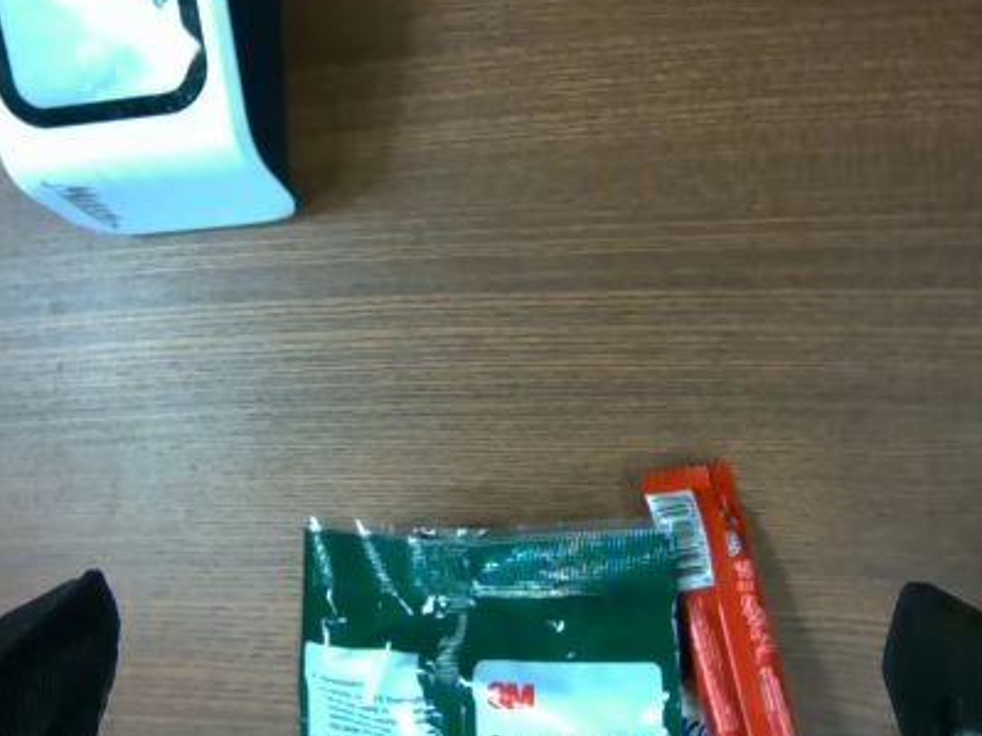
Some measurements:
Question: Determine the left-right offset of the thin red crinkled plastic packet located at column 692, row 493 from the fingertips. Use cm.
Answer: Probably 6.3 cm to the right.

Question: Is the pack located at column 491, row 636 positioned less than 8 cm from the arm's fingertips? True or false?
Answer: False.

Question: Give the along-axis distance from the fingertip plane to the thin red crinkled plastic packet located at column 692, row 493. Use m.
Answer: That'd be 0.151 m.

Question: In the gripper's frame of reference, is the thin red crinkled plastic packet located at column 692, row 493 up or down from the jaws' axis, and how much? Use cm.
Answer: It's 9.2 cm down.

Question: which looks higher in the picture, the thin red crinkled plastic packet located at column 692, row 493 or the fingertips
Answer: In the picture, the thin red crinkled plastic packet located at column 692, row 493 appears higher than the fingertips.

